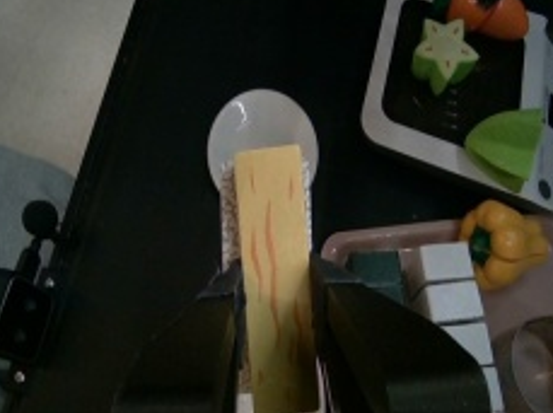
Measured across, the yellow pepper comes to 55mm.
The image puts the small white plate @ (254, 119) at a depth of 353mm.
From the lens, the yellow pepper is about 269mm away.
